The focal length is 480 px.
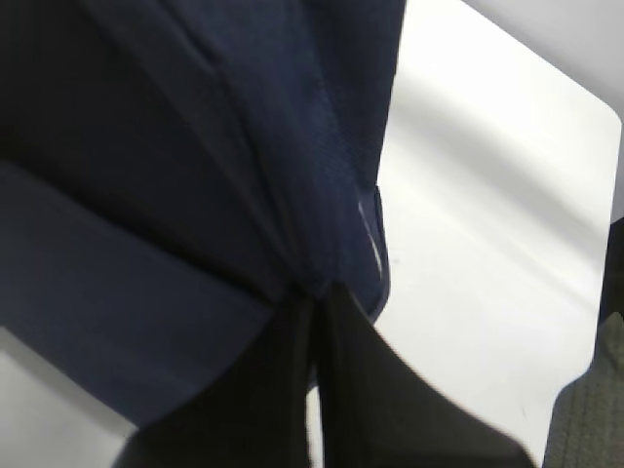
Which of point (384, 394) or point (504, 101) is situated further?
point (504, 101)

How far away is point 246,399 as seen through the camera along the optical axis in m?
0.068

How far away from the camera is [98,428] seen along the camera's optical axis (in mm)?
210

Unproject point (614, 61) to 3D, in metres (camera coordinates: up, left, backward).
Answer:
(0.176, -0.341, -0.545)

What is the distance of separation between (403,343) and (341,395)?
232 millimetres

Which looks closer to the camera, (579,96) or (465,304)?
(465,304)

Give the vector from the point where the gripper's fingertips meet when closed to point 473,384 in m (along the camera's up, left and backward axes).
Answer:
(-0.070, -0.097, -0.176)

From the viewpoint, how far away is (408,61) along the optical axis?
1.514 ft

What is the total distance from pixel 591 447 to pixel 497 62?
3.003 ft

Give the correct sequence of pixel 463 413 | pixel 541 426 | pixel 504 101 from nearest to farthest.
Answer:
pixel 463 413, pixel 541 426, pixel 504 101

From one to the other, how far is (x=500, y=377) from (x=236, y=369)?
274mm

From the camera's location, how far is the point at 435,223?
0.357 m

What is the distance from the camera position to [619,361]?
118.2cm

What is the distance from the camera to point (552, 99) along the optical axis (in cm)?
51.9

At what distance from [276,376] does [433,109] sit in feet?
1.297

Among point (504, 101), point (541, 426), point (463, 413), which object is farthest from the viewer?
point (504, 101)

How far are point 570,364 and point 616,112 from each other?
0.385m

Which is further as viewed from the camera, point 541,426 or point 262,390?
point 541,426

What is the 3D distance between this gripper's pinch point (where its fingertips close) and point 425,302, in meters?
0.210

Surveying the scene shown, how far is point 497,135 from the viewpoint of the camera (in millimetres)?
446

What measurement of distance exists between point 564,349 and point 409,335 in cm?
12.1

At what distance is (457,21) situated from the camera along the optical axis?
1.779 ft

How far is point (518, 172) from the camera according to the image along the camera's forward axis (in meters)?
0.427

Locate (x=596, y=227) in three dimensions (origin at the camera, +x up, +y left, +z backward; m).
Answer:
(-0.008, -0.247, -0.421)

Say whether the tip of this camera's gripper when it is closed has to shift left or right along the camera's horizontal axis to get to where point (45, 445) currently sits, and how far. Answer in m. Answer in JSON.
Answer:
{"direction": "left", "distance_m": 0.115}

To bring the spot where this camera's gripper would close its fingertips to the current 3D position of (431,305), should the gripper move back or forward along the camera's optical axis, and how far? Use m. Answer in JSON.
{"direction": "forward", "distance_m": 0.196}

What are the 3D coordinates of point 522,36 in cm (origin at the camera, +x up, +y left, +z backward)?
(21.4, -24.8, -57.1)
